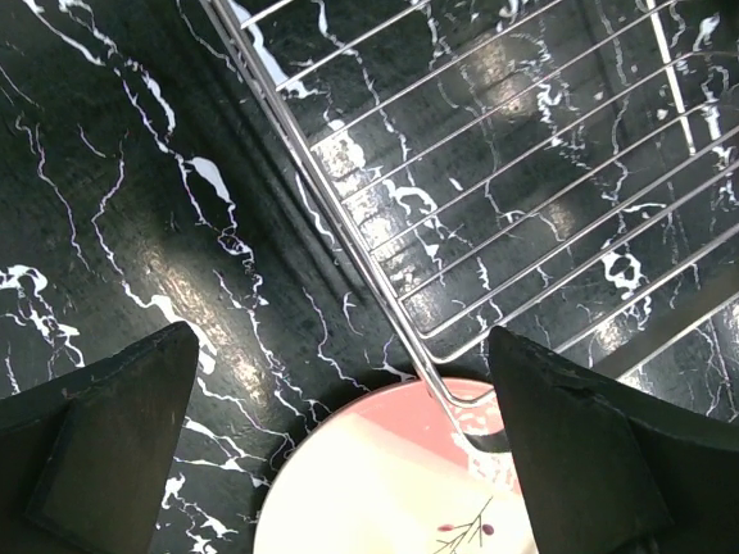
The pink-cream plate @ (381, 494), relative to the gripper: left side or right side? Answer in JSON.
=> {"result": "right"}
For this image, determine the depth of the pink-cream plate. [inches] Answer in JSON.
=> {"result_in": 12.4}
